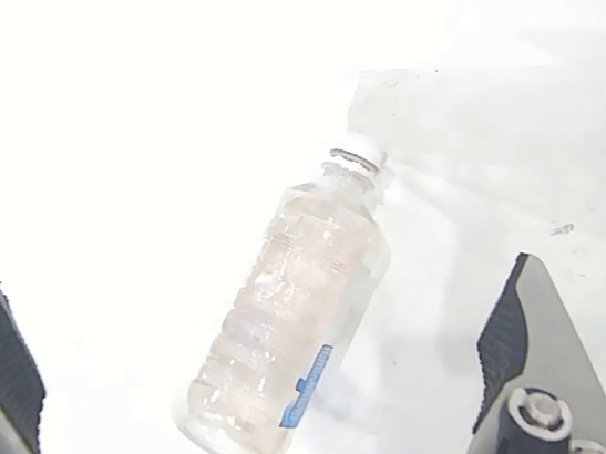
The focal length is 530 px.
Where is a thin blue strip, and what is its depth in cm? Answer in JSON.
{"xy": [305, 389], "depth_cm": 26.4}
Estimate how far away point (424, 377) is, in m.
0.30
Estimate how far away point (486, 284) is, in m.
0.30
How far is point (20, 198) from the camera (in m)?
0.36
